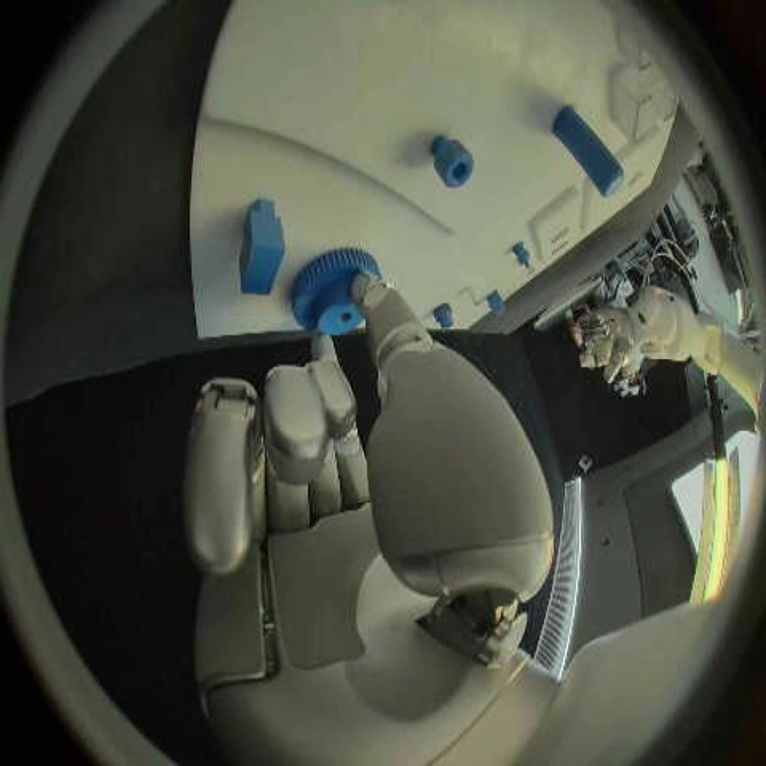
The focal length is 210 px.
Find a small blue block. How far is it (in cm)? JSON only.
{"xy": [262, 246], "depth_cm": 6.2}
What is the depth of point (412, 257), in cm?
14.3
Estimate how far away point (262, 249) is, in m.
0.06
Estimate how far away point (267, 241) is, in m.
0.06
